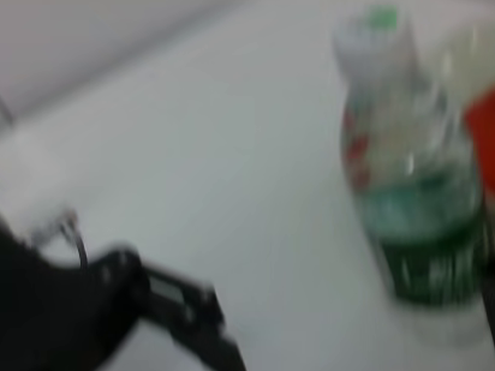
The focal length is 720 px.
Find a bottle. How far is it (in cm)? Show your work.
Position in the image: (412, 173)
Edges: (346, 179), (470, 137)
Apparent size = √((470 − 346)² + (179 − 137)²) = 131 px
Physical size ≈ 5.7 cm
Depth = focal length × physical size / apparent size = 720 × 5.7 / 131 = 31.3 cm
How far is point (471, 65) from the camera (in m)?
0.489
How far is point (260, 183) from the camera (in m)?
0.509
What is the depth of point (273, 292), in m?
0.424
